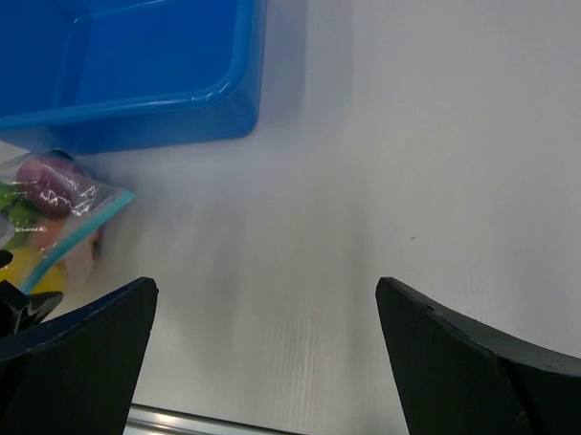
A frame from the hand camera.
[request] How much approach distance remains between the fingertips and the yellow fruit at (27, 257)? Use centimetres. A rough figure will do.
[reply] approximately 14 cm
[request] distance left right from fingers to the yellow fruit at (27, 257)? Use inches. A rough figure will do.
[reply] left: 9 in
